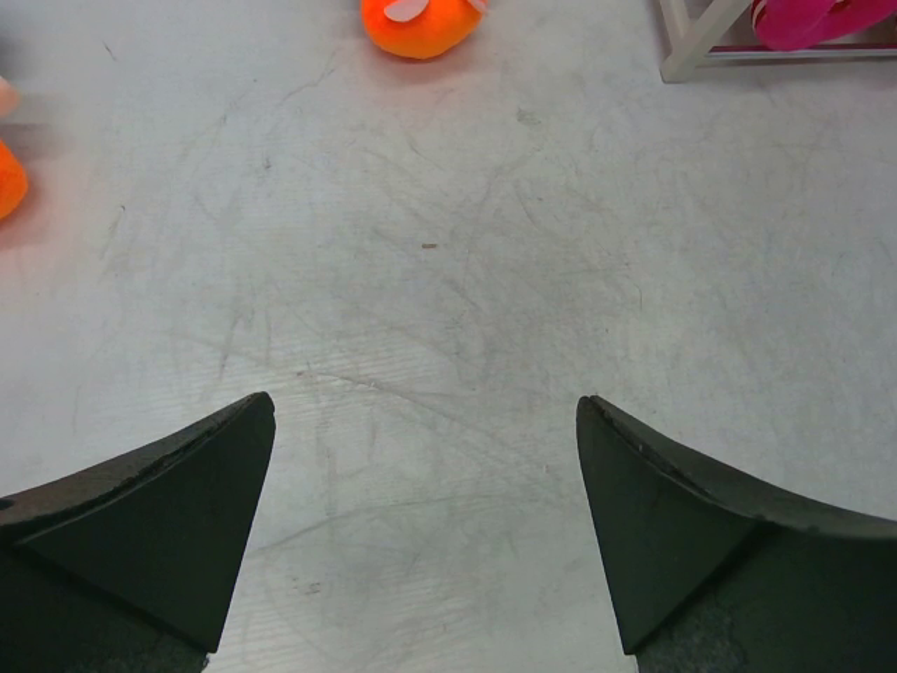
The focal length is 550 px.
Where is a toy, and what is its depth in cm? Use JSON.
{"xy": [412, 28], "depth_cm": 35.6}
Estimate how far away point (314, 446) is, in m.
0.345
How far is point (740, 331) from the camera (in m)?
0.408
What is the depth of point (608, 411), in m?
0.126
